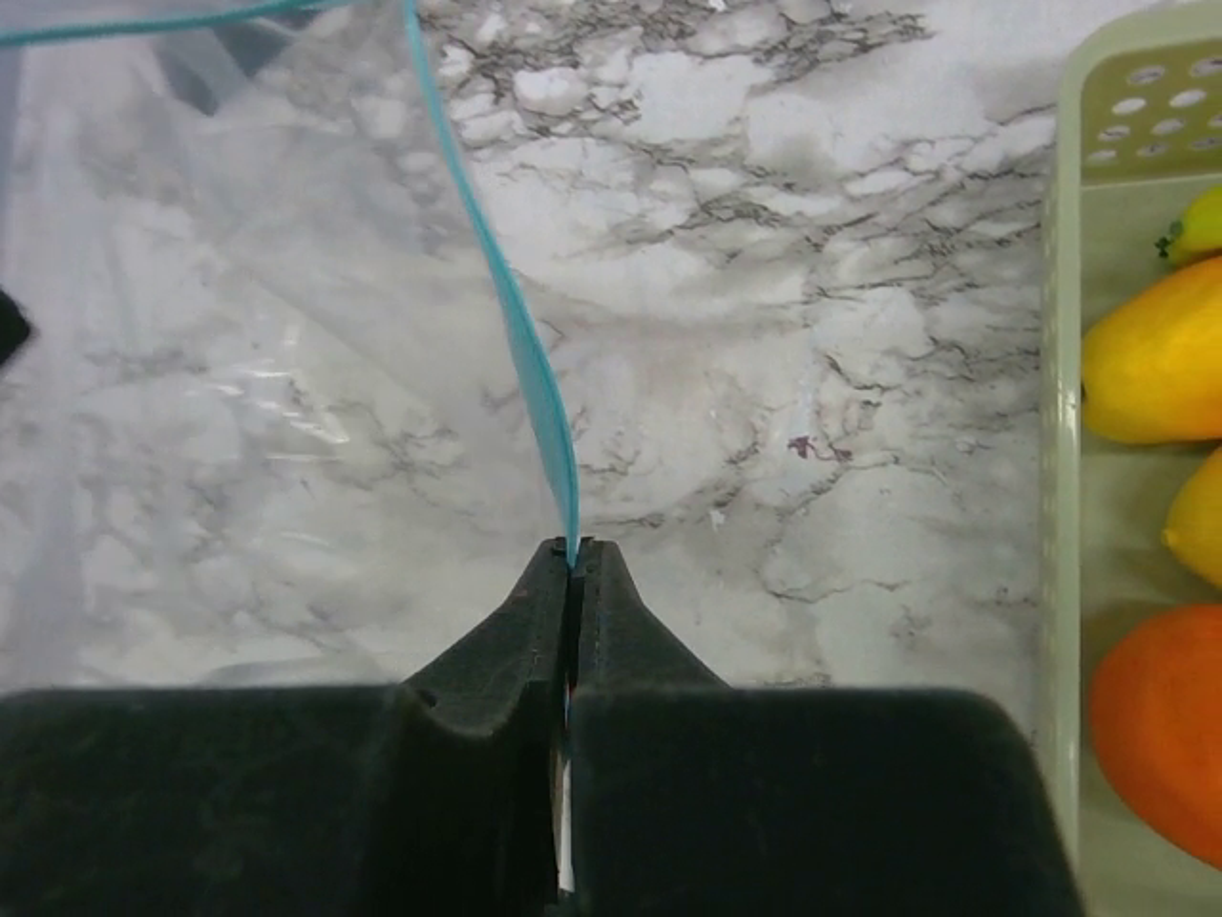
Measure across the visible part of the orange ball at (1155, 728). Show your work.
Real size: about 6.0 cm
Opposite edges: (1155, 618), (1155, 828)
Size in the image = 828 - 618 = 210 px
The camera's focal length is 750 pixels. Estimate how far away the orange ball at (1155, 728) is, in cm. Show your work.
Depth = focal length * real size / size in the image = 750 * 6.0 / 210 = 21.4 cm
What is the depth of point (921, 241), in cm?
29.2
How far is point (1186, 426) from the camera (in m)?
0.22
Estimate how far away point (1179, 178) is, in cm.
25.9
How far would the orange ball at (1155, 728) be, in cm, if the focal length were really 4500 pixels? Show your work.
Depth = focal length * real size / size in the image = 4500 * 6.0 / 210 = 128.6 cm
